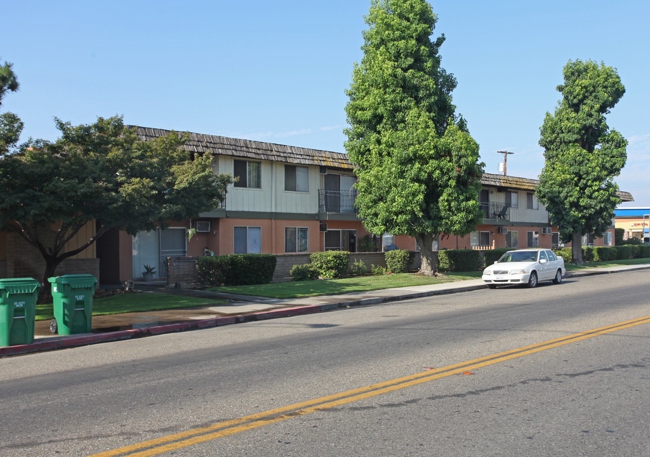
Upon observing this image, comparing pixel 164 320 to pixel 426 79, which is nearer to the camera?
pixel 164 320

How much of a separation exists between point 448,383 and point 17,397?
203 inches

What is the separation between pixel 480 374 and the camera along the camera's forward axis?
7.76 m

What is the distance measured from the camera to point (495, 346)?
973 cm

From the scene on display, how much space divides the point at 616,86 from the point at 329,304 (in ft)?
87.7

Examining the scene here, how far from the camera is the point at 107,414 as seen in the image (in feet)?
20.6

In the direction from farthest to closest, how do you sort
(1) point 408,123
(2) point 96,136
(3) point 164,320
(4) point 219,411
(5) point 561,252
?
(5) point 561,252 > (1) point 408,123 > (2) point 96,136 > (3) point 164,320 > (4) point 219,411

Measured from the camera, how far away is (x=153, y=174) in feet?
53.8

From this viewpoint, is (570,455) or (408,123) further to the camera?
(408,123)

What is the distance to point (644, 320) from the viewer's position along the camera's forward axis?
12312 mm

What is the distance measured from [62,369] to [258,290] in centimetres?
1113

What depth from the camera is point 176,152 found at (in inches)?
747

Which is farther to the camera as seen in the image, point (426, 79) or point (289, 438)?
point (426, 79)

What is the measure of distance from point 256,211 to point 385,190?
5.77 m

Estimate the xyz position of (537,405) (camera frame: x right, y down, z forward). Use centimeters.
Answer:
(221, 184, 632)

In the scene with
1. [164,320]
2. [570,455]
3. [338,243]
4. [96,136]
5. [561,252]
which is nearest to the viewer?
[570,455]

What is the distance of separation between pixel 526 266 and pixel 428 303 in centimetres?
624

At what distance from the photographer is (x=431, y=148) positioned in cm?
2384

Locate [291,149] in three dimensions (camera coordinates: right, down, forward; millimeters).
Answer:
(-1518, -3599, 27594)

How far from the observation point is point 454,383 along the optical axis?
7.32m

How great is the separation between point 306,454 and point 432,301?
542 inches

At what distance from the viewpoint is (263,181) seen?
2675cm

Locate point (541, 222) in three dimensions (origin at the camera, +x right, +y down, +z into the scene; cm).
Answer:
(1619, -45, 4538)
